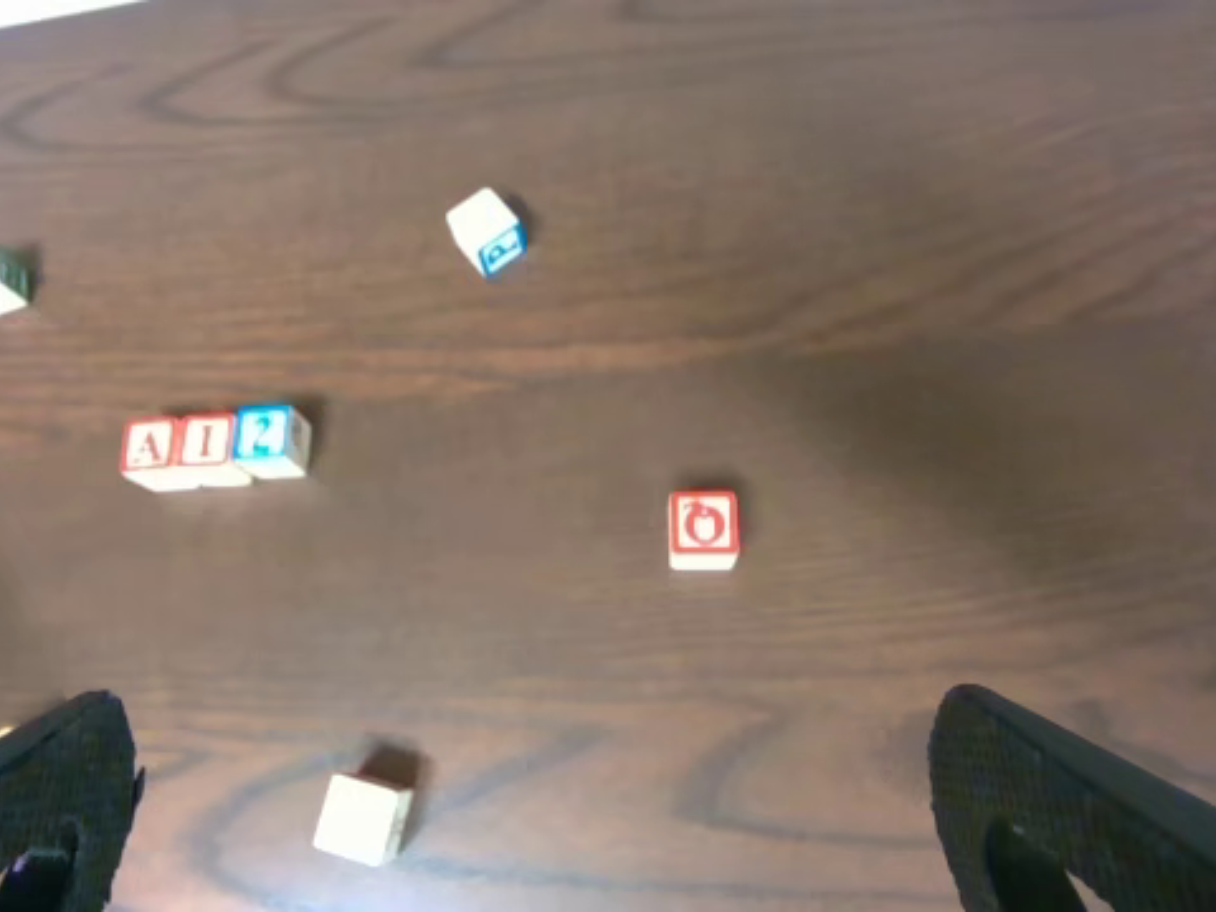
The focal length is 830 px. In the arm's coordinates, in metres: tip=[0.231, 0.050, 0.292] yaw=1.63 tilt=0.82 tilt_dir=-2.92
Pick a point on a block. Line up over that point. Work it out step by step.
Block: pixel (485, 226)
Spot straight below the gripper: (634, 773)
Gap right in the picture: about -0.068 m
Gap up in the picture: about 0.278 m
Picture right, in the arm's axes = (cos(yaw), sin(yaw)) = (cos(1.63), sin(1.63)) = (-0.059, 0.998)
Picture up, in the arm's axes = (-sin(yaw), cos(yaw)) = (-0.998, -0.059)
Move = gap right * picture right + gap up * picture up = -0.068 * (-0.059, 0.998) + 0.278 * (-0.998, -0.059) = (-0.273, -0.084) m
Target = tip + move = (0.231, 0.050) + (-0.273, -0.084) = (-0.042, -0.034) m
Distance to move = sqrt((-0.273)^2 + (-0.084)^2) = 0.286 m
Already lined up (within 0.02 m)? 0.286 >= 0.02, so no
